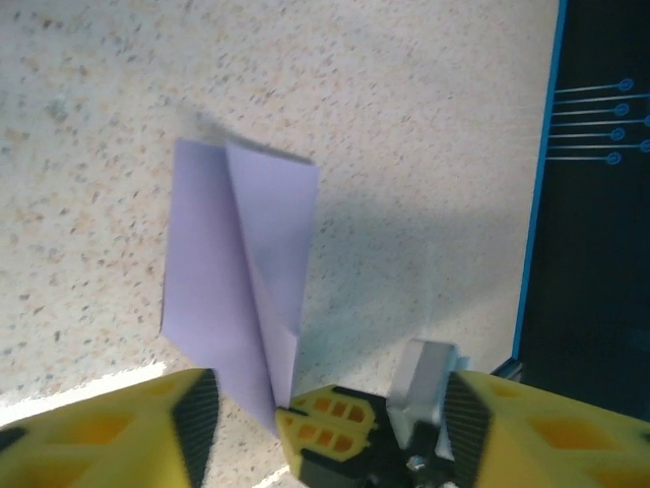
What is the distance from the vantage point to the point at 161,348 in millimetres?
205

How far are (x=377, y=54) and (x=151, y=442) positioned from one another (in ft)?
0.989

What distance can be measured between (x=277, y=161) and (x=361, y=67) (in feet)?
0.343

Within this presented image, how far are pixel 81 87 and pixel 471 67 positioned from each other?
0.379m

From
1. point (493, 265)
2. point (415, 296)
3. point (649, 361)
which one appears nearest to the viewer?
point (415, 296)

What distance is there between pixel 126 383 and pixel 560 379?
728 mm

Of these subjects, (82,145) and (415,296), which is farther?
(415,296)

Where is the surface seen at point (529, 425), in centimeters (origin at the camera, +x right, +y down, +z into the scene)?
(3.5, 3.1, 6.6)

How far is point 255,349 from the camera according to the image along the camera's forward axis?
251 millimetres

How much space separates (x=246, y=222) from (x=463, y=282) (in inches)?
12.93

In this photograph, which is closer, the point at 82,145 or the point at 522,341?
the point at 82,145

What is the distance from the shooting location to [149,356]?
201 millimetres

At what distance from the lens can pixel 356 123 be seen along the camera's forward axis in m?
0.293

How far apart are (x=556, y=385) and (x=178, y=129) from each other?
0.750 meters

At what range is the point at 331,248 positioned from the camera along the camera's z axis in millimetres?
292

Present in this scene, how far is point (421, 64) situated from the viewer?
345mm

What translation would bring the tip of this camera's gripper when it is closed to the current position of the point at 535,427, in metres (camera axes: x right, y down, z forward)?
(0.035, -0.002, -0.025)

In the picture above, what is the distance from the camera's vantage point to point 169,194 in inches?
7.74

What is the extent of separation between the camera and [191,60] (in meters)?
0.195

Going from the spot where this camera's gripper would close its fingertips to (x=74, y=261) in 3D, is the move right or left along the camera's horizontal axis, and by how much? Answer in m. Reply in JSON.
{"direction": "left", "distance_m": 0.110}

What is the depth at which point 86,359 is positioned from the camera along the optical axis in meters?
0.179

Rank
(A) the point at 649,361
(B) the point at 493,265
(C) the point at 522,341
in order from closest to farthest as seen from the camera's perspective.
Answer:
(B) the point at 493,265
(A) the point at 649,361
(C) the point at 522,341

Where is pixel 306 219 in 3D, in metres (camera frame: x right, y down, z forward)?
(-0.013, -0.016, 0.269)

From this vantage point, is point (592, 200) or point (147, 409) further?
point (592, 200)

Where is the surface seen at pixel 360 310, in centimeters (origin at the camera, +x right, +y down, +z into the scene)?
(2.9, 5.6, 32.8)

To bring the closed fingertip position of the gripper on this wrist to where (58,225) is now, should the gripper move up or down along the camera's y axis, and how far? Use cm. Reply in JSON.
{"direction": "up", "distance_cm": 4.2}

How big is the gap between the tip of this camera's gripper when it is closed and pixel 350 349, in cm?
24.2
